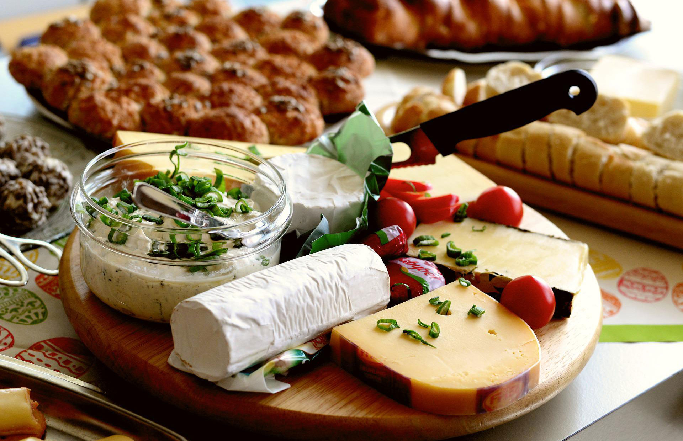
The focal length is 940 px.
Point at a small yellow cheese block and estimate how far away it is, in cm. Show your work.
Location: (455, 357)
Endpoints: (332, 347), (539, 360)
Span in pixels = sqrt((539 - 332)^2 + (360 - 347)^2) = 207 px
True span: about 10.9 cm
Depth = focal length * true span / span in pixels = 940 * 10.9 / 207 = 49.5 cm
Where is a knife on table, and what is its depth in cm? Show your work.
Location: (498, 114)
Endpoints: (391, 165), (594, 81)
Span in pixels = sqrt((594 - 391)^2 + (165 - 81)^2) = 220 px
True span: about 13.6 cm
Depth = focal length * true span / span in pixels = 940 * 13.6 / 220 = 58.1 cm
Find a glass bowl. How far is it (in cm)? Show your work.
Location: (167, 246)
Endpoints: (80, 248), (290, 201)
Span in pixels = sqrt((290 - 80)^2 + (248 - 201)^2) = 215 px
True span: about 11.8 cm
Depth = focal length * true span / span in pixels = 940 * 11.8 / 215 = 51.6 cm
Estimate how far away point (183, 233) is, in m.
0.503
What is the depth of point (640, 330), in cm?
62.3
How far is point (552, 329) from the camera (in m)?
0.551
